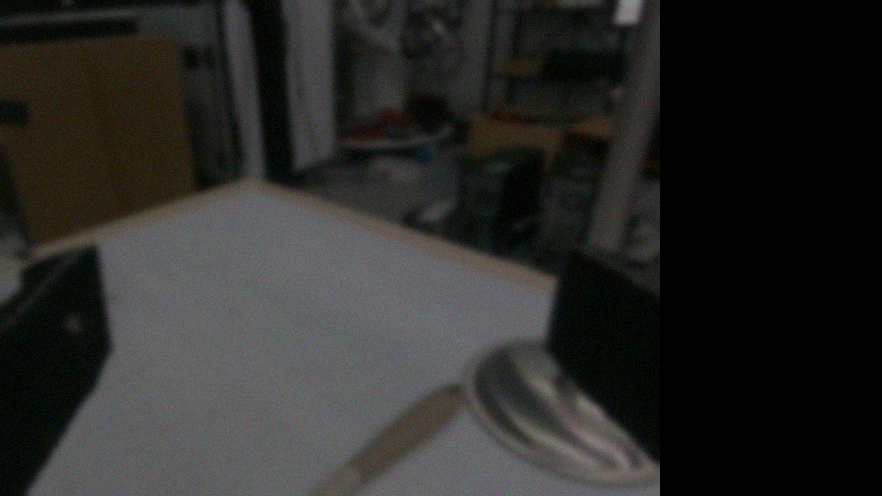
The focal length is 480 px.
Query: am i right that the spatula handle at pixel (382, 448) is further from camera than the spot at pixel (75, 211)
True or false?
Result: false
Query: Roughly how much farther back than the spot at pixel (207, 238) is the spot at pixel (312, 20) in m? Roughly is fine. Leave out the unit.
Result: 1.8
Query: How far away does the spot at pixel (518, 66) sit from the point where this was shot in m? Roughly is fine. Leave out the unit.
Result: 3.0
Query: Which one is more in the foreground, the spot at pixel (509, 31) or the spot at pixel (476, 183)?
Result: spot at pixel (476, 183)
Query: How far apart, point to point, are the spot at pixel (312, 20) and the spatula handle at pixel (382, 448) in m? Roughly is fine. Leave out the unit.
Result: 2.5
